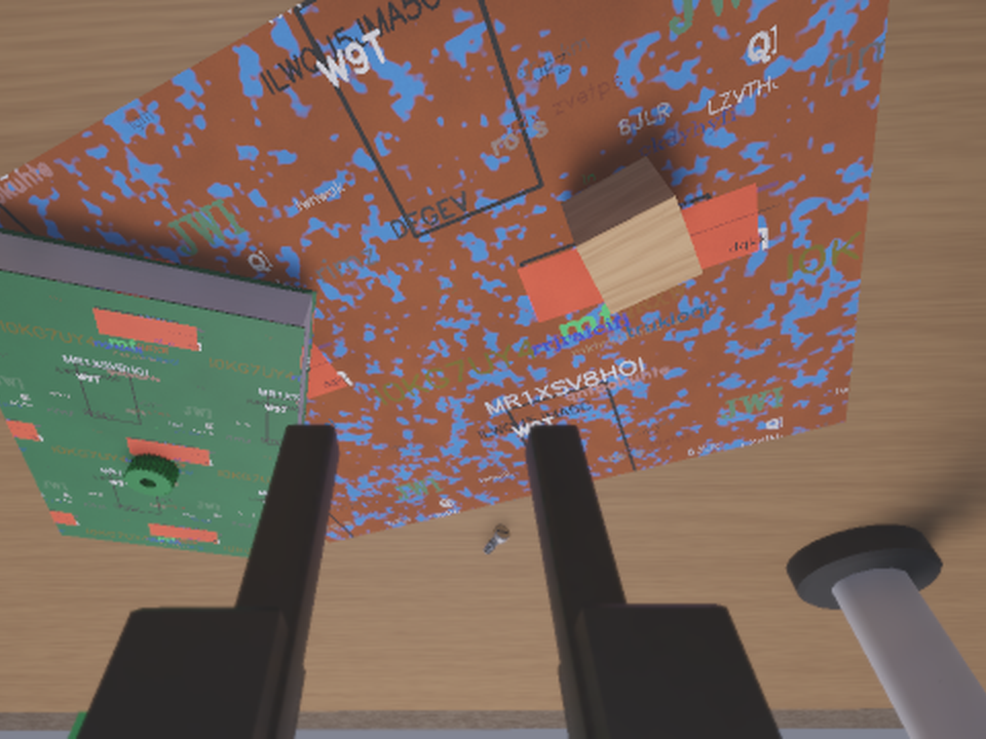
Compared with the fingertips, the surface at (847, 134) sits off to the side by 15 cm right.
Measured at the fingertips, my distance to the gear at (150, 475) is 22 cm.
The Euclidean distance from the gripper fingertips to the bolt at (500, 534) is 27 cm.
